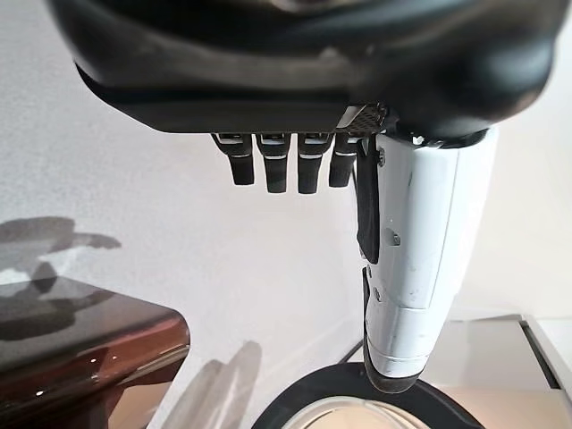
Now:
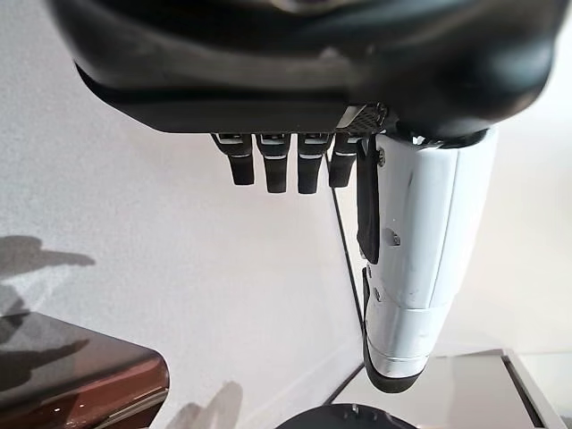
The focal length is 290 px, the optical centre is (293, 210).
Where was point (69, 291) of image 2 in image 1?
[92, 256]
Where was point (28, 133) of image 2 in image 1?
[38, 99]
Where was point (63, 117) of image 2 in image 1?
[71, 82]
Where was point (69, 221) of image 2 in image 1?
[86, 188]
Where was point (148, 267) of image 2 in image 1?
[167, 234]
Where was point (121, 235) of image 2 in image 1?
[138, 202]
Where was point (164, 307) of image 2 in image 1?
[185, 272]
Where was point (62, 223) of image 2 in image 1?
[80, 191]
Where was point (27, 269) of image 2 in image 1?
[50, 235]
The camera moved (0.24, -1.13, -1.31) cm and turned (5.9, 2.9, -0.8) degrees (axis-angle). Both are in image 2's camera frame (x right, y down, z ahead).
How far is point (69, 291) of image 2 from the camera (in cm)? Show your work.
Match in image 1: (92, 256)
Lens distortion: small
Without the rotation = (92, 256) rotated by (-5.9, -2.9, 0.8) degrees = (64, 287)
Parallax in x = 64 − 69 = -5 px, too small to triangulate
Depth by eye ≈ 51.4 cm
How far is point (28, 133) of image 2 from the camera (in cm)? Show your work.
Match in image 1: (38, 99)
Lens distortion: small
Without the rotation = (38, 99) rotated by (-5.9, -2.9, 0.8) degrees = (22, 124)
Parallax in y = 124 − 133 = -9 px, too small to triangulate
Depth by eye ≈ 50.3 cm
